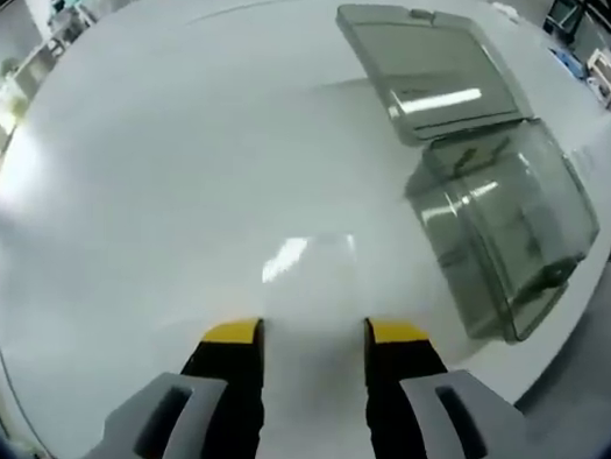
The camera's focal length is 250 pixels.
Q1. In this picture, how far from the camera is point (x=186, y=310) in centimeters? Round it.
A1. 13

Q2. For this photo, is point (x=232, y=182) or point (x=352, y=333) closer to the camera?
A2. point (x=352, y=333)

Q3. Distance of point (x=393, y=171) from the lens in centimeters? Round it.
A3. 16

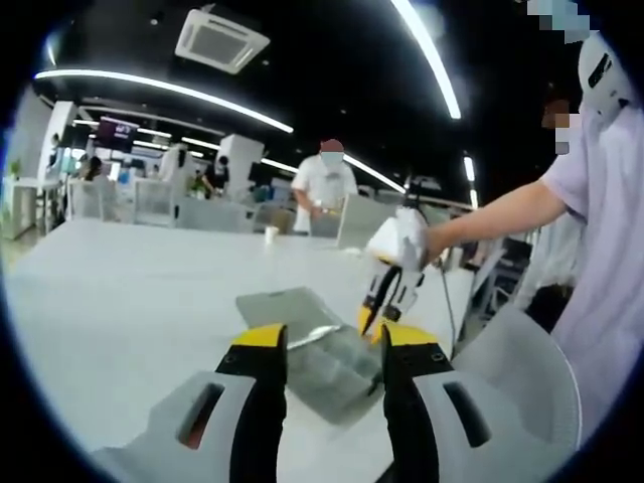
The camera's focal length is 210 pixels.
Q4. In this picture, how far from the camera is point (x=266, y=153) in centimeters? Round it.
A4. 565

Q5. For this photo, is point (x=369, y=164) or point (x=257, y=347) closer to the camera?
A5. point (x=257, y=347)

Q6. Distance of point (x=253, y=105) from the lens in centimeters? Round it.
A6. 329

